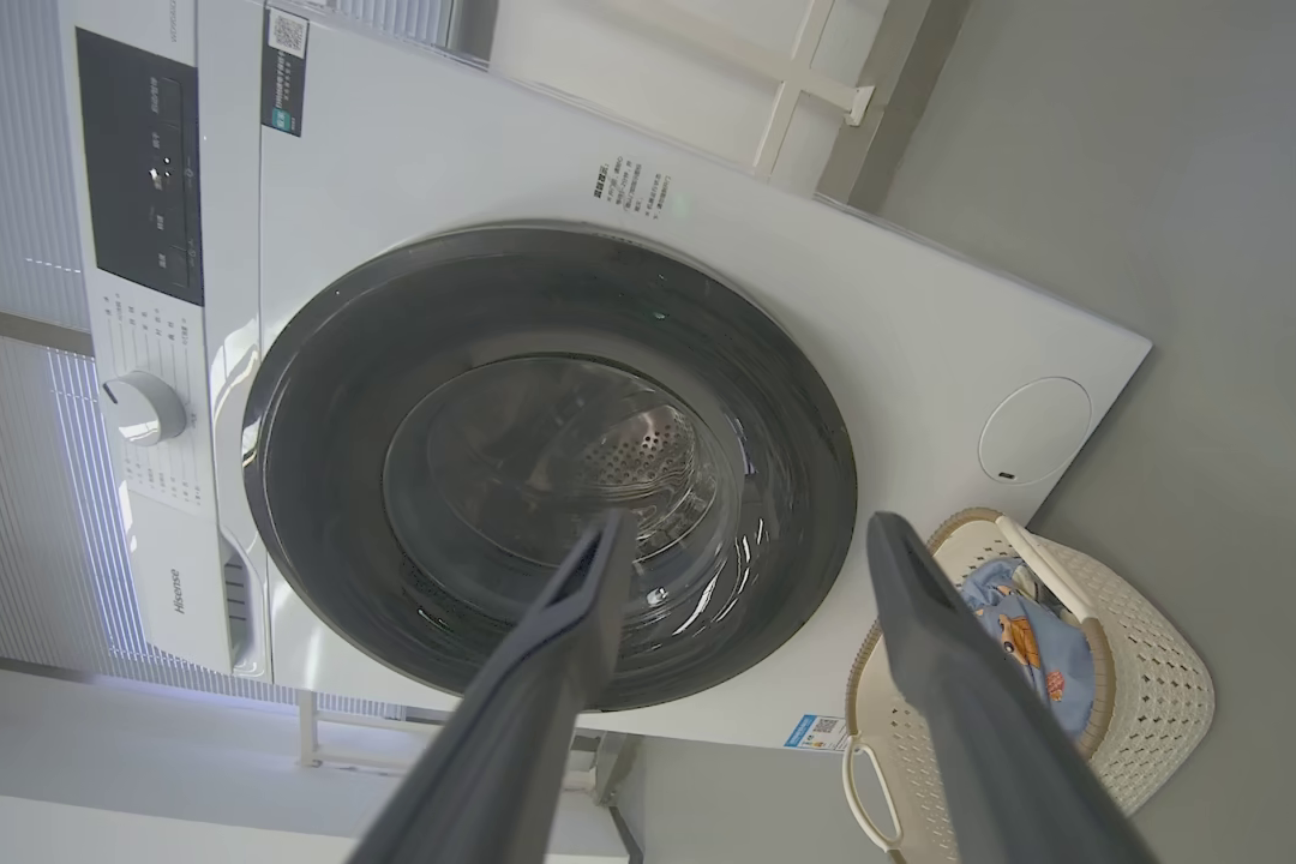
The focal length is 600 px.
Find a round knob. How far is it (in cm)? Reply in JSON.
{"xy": [142, 408], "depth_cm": 41.8}
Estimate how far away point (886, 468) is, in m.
0.520
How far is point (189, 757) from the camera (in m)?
1.727
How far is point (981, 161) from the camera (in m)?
0.840
